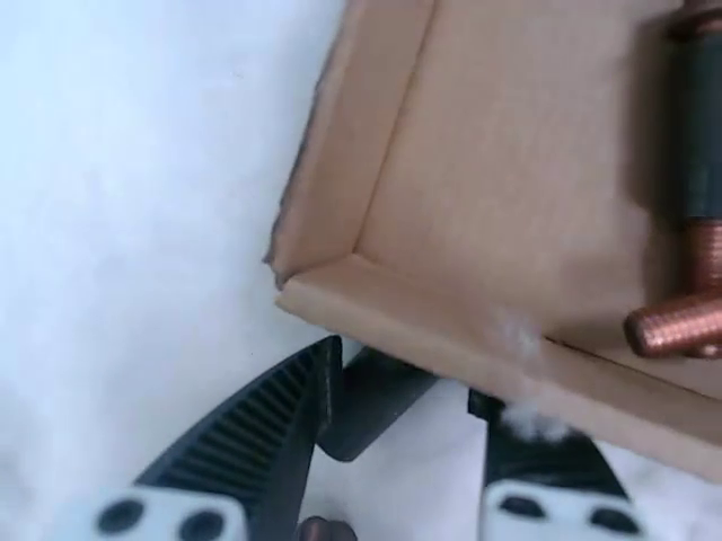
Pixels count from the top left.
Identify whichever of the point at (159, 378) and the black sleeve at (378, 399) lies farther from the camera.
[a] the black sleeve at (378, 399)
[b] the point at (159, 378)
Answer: [b]
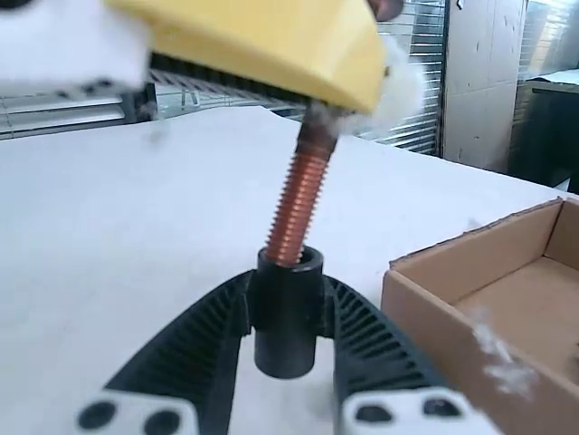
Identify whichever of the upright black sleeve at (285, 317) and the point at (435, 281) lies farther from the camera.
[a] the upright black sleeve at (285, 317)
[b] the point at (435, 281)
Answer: [b]
